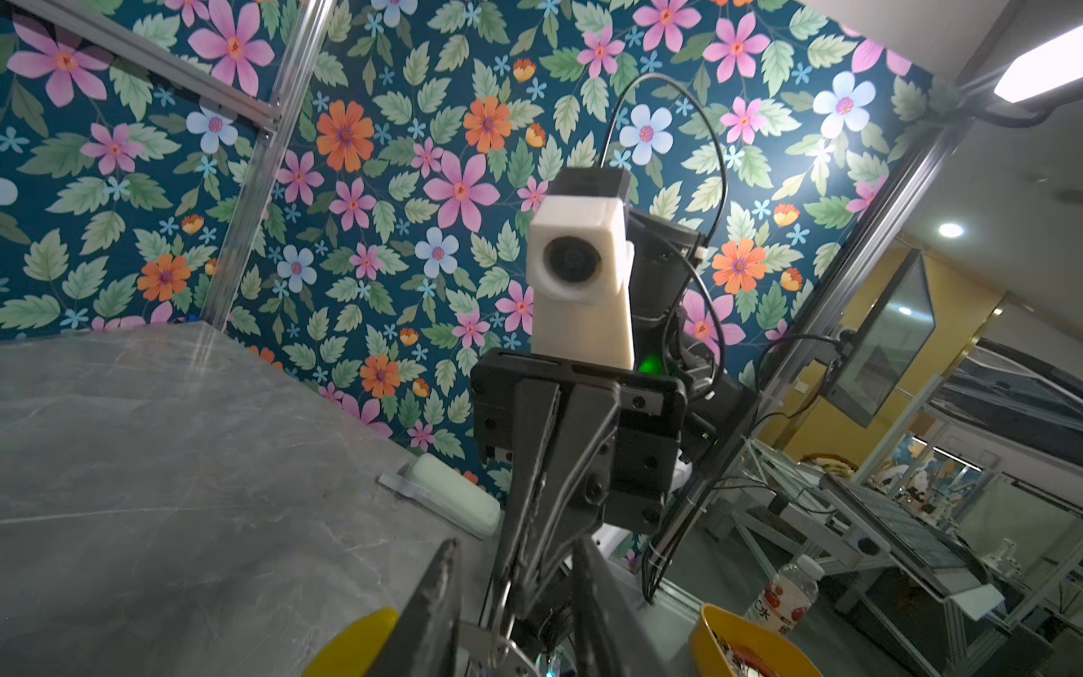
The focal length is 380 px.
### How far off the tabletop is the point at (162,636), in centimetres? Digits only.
0.0

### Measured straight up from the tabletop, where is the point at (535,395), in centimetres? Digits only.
37.1

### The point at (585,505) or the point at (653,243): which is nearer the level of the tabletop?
point at (585,505)

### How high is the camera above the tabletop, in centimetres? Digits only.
42.2

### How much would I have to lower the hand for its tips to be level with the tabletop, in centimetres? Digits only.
35.8

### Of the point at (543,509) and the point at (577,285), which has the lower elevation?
point at (543,509)

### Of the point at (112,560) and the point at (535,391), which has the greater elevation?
point at (535,391)

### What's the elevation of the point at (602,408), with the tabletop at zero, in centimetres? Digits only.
38.3

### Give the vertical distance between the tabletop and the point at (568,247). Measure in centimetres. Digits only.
42.9

